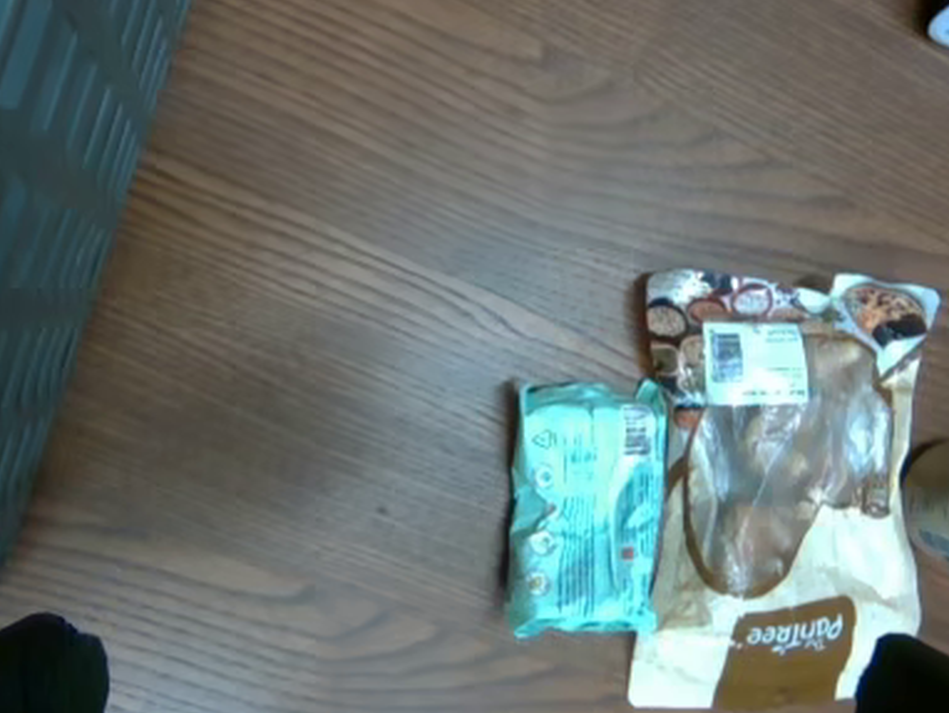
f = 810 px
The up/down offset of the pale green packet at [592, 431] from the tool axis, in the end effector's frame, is 11.7 centimetres down.
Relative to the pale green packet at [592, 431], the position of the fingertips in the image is lower.
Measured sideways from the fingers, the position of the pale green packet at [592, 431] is 5.4 centimetres to the right.
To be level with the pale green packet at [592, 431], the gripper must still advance 26.2 centimetres.
